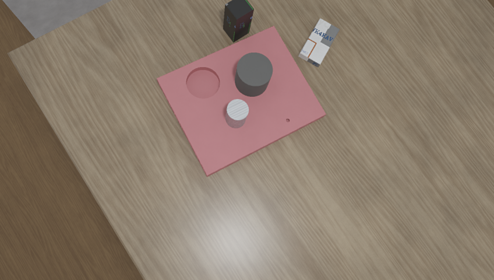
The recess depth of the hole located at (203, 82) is 0.8 centimeters.
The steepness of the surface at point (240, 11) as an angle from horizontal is 1 degree.
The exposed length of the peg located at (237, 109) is 3.2 centimeters.
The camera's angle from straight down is 15 degrees.
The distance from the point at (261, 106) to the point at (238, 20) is 9.7 centimeters.
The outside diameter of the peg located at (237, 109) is 2.3 centimeters.
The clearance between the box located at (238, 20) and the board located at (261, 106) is 0.6 centimeters.
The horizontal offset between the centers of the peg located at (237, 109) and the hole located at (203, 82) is 5.5 centimeters.
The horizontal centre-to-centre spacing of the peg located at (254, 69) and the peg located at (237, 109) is 4.9 centimeters.
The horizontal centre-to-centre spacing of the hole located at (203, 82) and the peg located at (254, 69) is 5.5 centimeters.
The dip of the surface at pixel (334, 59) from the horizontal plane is 0 degrees.
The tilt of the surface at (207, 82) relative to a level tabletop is 0 degrees.
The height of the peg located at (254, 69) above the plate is 3.3 centimeters.
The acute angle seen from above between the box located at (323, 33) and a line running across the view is 61 degrees.
